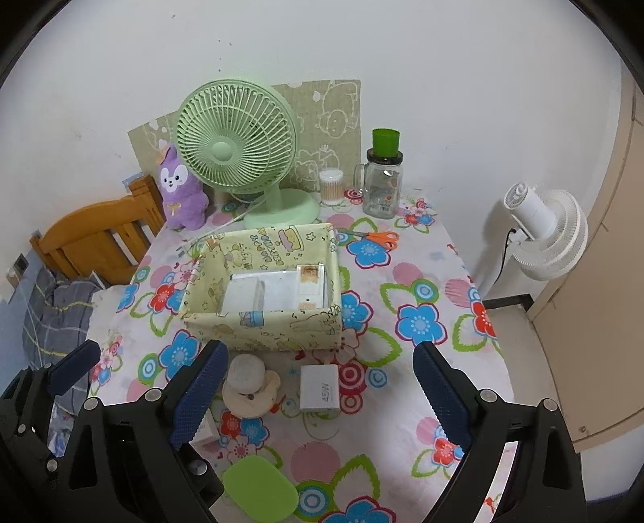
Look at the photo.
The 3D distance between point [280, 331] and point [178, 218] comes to 44 centimetres.
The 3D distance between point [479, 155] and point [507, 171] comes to 13 centimetres.
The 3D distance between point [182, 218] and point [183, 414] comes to 58 centimetres.
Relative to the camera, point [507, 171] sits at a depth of 54 centimetres.
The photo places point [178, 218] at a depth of 53 centimetres.
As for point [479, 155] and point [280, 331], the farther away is point [479, 155].
